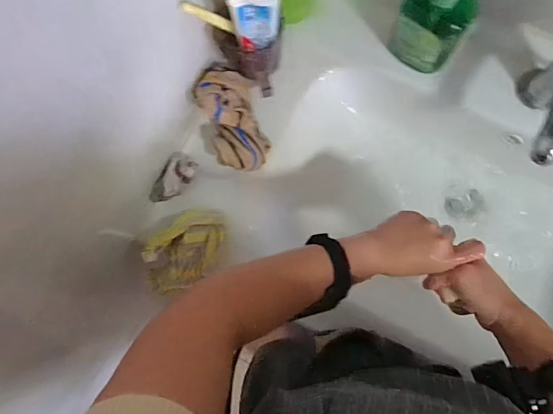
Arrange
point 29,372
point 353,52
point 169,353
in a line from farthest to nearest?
point 353,52 → point 29,372 → point 169,353

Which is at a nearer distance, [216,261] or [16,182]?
[16,182]

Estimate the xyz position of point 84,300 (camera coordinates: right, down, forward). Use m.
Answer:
(-0.241, 0.117, 0.516)

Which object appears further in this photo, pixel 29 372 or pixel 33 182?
pixel 29 372

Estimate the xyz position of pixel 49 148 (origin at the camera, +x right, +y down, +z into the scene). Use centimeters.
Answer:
(-18.3, -4.7, 33.2)

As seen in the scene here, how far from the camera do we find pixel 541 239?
608 mm

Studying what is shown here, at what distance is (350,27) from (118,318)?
51.9 centimetres

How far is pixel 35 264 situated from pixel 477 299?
0.456m

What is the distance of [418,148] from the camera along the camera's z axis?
0.654m

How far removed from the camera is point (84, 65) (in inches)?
13.02

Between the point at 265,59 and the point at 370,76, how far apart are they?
163mm

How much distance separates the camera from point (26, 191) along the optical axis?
1.097ft

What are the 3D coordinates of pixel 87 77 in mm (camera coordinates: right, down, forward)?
(-156, -107, 339)

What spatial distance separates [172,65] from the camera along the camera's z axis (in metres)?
0.465

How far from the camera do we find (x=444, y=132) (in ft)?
2.111

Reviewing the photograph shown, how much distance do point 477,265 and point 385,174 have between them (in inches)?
9.69

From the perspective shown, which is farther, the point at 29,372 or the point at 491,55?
the point at 491,55

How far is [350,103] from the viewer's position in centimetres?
62.8

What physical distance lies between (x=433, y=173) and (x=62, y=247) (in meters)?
0.536

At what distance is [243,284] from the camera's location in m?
0.349

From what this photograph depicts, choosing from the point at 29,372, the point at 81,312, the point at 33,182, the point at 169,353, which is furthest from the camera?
the point at 81,312

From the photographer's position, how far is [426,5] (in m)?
0.456

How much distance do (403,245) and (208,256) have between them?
235mm
